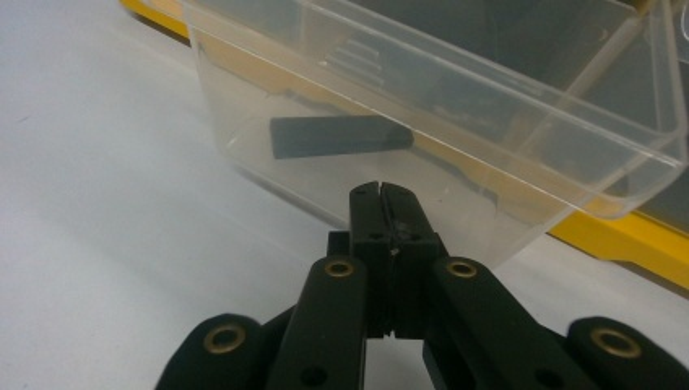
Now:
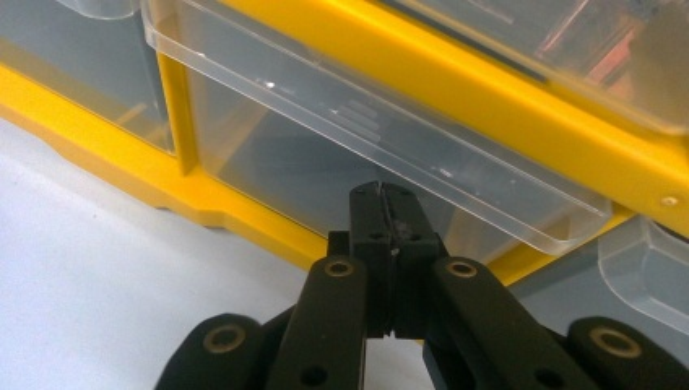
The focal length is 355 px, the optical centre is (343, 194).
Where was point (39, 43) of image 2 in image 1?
out of view
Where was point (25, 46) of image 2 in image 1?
out of view
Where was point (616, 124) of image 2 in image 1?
out of view
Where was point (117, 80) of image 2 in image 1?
out of view
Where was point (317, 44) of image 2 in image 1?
out of view
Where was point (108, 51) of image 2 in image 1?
out of view
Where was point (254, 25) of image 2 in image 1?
out of view
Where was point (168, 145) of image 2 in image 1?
[294, 33]
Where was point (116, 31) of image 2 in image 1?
out of view
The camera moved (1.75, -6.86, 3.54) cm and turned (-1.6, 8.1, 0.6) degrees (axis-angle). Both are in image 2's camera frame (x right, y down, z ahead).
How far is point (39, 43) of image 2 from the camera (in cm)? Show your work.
Match in image 1: out of view, so can't triangulate
Estimated depth ≈ 12.3 cm
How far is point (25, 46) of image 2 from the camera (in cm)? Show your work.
Match in image 1: out of view, so can't triangulate
Estimated depth ≈ 12.9 cm
